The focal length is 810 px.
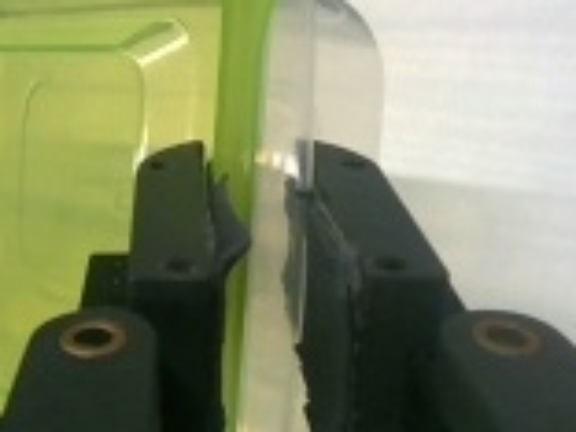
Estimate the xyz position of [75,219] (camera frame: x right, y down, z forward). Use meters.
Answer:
(-0.048, 0.001, 0.178)

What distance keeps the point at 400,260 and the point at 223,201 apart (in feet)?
0.086

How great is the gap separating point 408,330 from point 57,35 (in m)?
0.130

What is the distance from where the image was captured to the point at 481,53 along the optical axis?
7.91 inches

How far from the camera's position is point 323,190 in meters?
0.094

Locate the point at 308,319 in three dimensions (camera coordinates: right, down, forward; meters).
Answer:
(0.002, 0.011, 0.091)

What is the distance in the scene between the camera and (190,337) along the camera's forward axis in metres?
0.075

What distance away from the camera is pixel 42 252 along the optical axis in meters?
0.184

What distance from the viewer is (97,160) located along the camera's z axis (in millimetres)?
175

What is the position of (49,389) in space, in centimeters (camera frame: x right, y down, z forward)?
(-1.8, 1.3, 6.1)

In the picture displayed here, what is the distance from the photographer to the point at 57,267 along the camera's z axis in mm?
181

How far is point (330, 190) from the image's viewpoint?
0.309 ft

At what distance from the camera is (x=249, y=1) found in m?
0.099

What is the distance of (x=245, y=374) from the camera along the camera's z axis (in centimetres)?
9.9

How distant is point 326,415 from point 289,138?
34 mm
